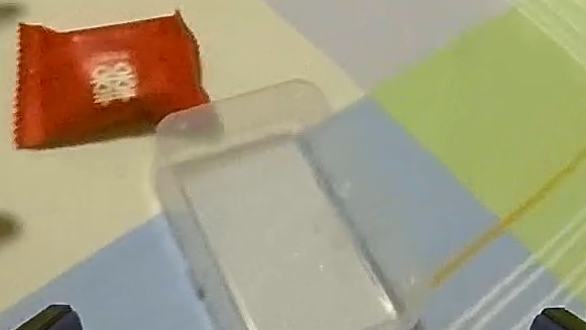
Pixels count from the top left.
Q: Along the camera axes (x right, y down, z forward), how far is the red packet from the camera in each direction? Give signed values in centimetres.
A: [-7.0, -1.7, 23.8]
